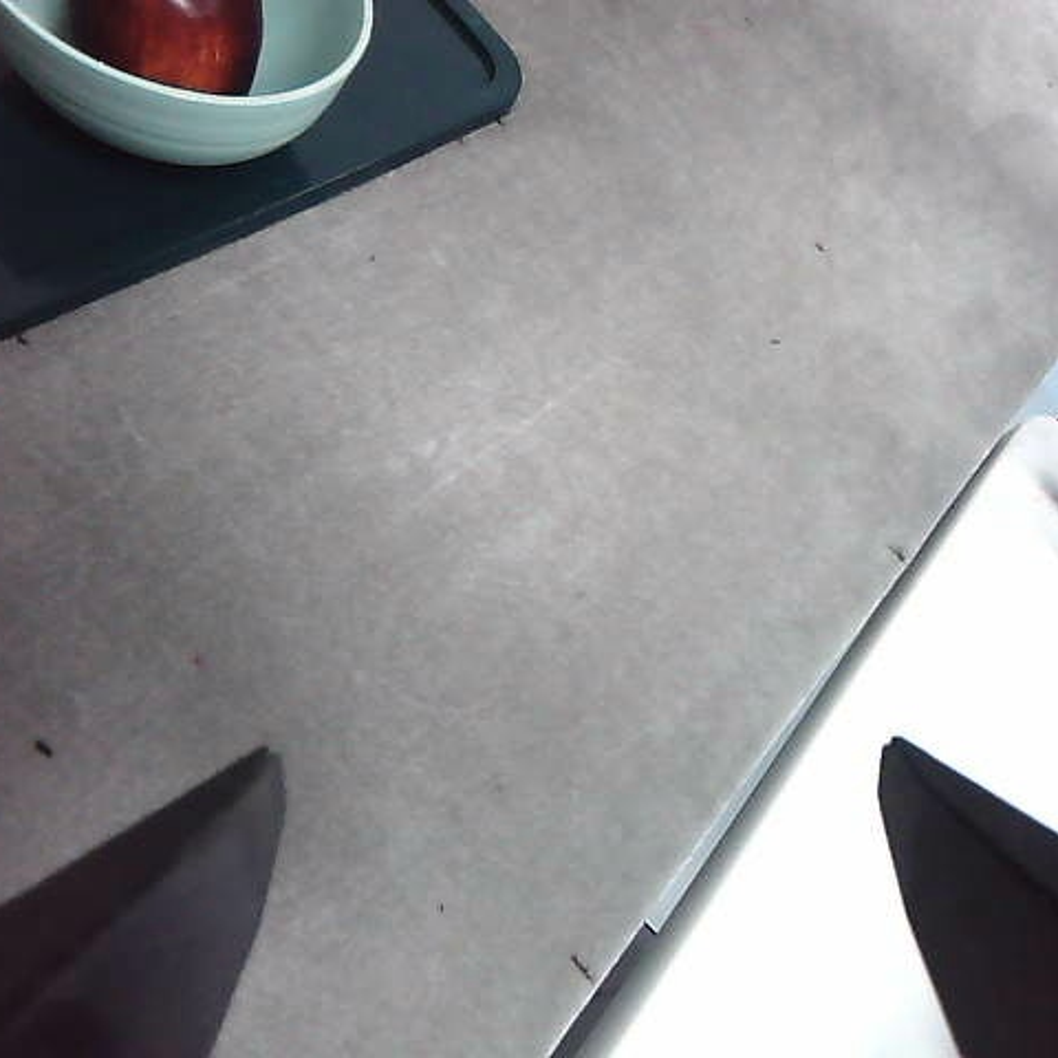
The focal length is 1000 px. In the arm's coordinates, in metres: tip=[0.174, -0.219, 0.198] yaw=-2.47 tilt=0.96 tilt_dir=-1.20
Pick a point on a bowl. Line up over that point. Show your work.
Bowl: pixel (316, 38)
Spot straight below the gripper: (327, 966)
Gap right in the picture ≈ -0.050 m
Gap up in the picture ≈ 0.290 m
Picture right, in the arm's axes = (cos(yaw), sin(yaw)) = (cos(-2.47), sin(-2.47)) = (-0.783, -0.622)
Picture up, in the arm's axes = (-sin(yaw), cos(yaw)) = (0.622, -0.783)
Move = gap right × picture right + gap up × picture up = -0.050 × (-0.783, -0.622) + 0.290 × (0.622, -0.783) = (0.220, -0.196) m
Goal = tip + move = (0.174, -0.219) + (0.220, -0.196) = (0.394, -0.415) m
Length of the move = √(0.220² + (-0.196)²) = 0.295 m
Lined up already (within 0.02 m)? 0.295 ≥ 0.02, so no
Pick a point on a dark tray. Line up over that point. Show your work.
Dark tray: pixel (12, 219)
Spot straight below the gripper: (327, 966)
Gap right in the picture ≈ -0.126 m
Gap up in the picture ≈ 0.203 m
Picture right, in the arm's axes = (cos(yaw), sin(yaw)) = (cos(-2.47), sin(-2.47)) = (-0.783, -0.622)
Picture up, in the arm's axes = (-sin(yaw), cos(yaw)) = (0.622, -0.783)
Move = gap right × picture right + gap up × picture up = -0.126 × (-0.783, -0.622) + 0.203 × (0.622, -0.783) = (0.225, -0.081) m
Goal = tip + move = (0.174, -0.219) + (0.225, -0.081) = (0.399, -0.300) m
Length of the move = √(0.225² + (-0.081)²) = 0.239 m
Lined up already (within 0.02 m)? 0.239 ≥ 0.02, so no
